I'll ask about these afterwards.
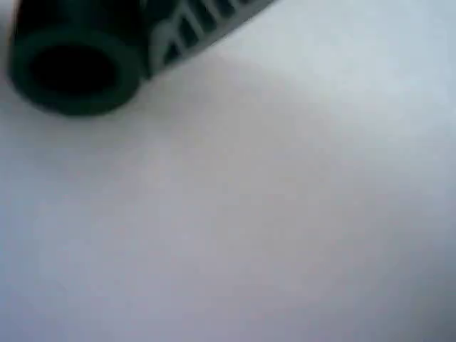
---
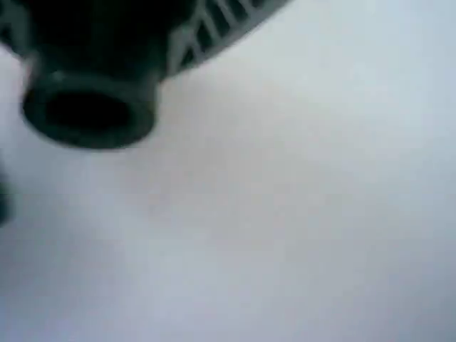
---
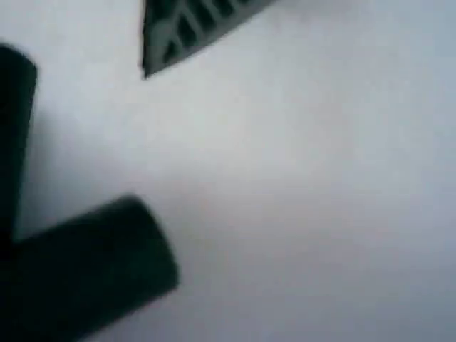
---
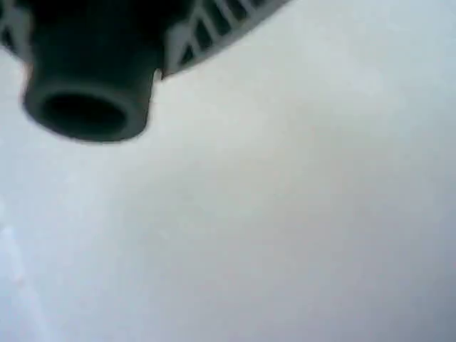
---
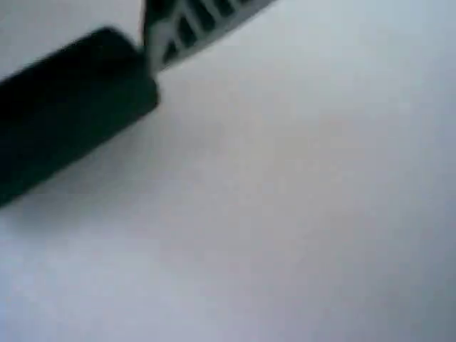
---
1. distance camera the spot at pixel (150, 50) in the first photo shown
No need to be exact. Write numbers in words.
Eight centimetres
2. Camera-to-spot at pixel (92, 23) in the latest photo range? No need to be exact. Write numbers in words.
Thirteen centimetres
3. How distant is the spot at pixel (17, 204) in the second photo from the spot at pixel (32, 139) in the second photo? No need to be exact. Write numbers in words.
Four centimetres
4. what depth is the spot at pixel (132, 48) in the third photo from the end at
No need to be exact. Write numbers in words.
Fifteen centimetres
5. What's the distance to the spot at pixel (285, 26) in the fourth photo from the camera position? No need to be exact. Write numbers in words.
Fifteen centimetres
